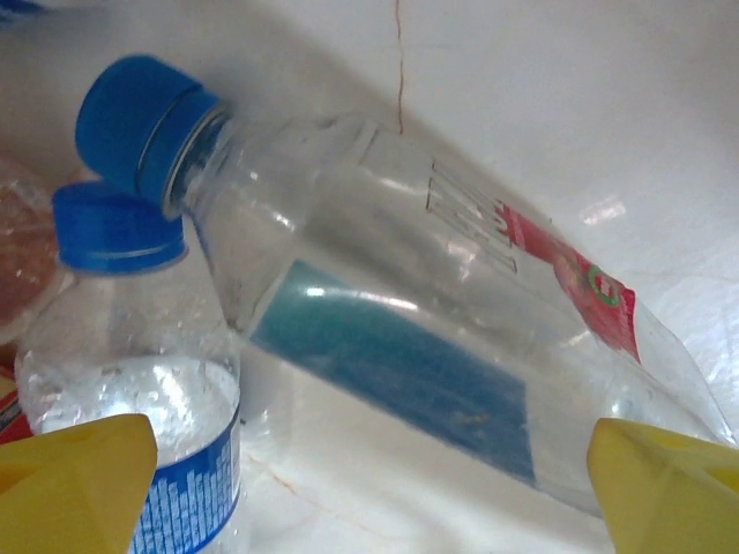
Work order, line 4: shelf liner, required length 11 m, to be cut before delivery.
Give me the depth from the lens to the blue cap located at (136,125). The blue cap located at (136,125) sits 9.1 centimeters from the camera.
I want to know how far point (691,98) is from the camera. Relative to the camera, point (691,98) sits at a depth of 11.6 centimeters.
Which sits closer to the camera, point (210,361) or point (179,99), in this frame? Between point (210,361) and point (179,99), the one closer to the camera is point (179,99).
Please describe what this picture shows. Two clear plastic bottles with blue caps lie on a pale, veined surface, with a reddish item partly visible at the left and yellow gripper fingers at the lower edges.
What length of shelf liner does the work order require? The work order requires 11 m of shelf liner.
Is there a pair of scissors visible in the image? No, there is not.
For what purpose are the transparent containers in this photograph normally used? Holding drinks
